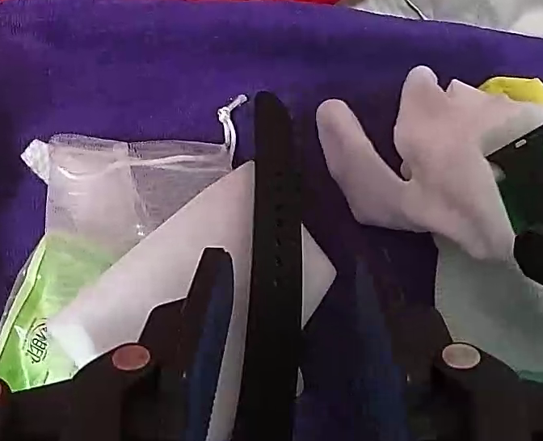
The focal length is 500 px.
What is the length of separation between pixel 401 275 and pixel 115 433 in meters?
0.154

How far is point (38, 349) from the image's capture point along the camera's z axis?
0.137m

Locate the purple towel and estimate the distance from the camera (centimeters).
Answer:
(174, 60), 21.4 centimeters

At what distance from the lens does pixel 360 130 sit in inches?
8.06

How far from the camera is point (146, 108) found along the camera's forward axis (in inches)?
8.36

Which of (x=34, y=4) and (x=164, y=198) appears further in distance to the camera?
(x=34, y=4)

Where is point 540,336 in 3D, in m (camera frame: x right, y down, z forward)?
(0.100, 0.048, 0.166)

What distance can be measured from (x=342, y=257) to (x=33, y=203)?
0.128 metres

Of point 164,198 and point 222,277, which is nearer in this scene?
point 222,277

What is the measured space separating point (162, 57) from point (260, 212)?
0.111m

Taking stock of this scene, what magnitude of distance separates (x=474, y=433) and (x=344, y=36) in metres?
0.196

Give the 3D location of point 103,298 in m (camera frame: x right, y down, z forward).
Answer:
(-0.042, 0.021, 0.119)

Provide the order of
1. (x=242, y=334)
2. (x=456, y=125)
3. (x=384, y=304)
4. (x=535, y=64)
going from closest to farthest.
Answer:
(x=384, y=304)
(x=242, y=334)
(x=456, y=125)
(x=535, y=64)

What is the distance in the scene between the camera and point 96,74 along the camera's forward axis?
208 mm

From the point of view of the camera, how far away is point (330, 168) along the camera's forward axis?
213 millimetres

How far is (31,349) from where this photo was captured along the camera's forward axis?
5.37 inches

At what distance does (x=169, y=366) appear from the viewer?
0.273ft

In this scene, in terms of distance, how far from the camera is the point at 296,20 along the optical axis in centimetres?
21.4
